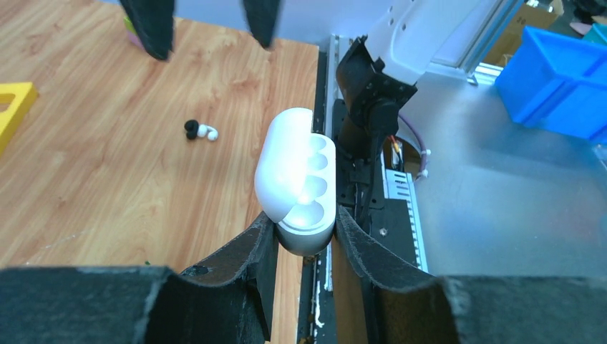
So how long's the smooth white oval charging case?
Options: 0.114 m | 0.031 m | 0.059 m
=> 0.059 m
please estimate depth for the smooth white oval charging case
Options: 0.110 m | 0.231 m
=> 0.110 m
